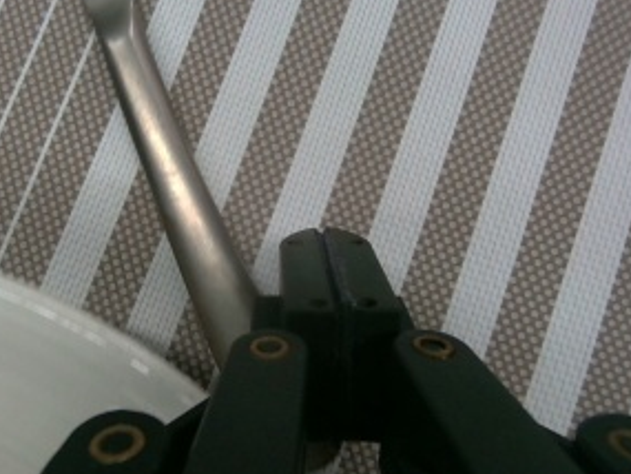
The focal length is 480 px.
Query: Let me know whether point (231, 282) is farther from the camera than 13cm. Format: JSON
Result: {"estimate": false}
Query: How far do you reckon point (94, 388) is from point (335, 45) (centimeters)? Format: JSON
Result: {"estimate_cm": 9.2}
Query: Estimate the distance from the camera to point (275, 36). Use centimeters. Format: JSON
Result: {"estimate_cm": 11.7}
